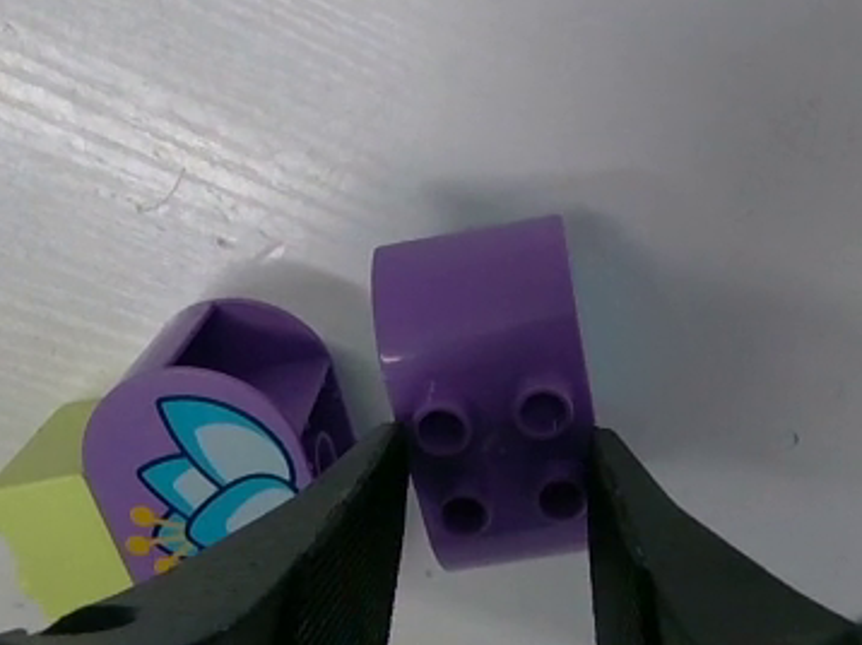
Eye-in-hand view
Q: Must the end effector translate rightward to align with the lime green lego? Answer in JSON.
A: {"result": false}
Q: Can you tell how far the lime green lego is from the camera? In centimeters, please. Answer in JSON.
A: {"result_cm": 16.4}
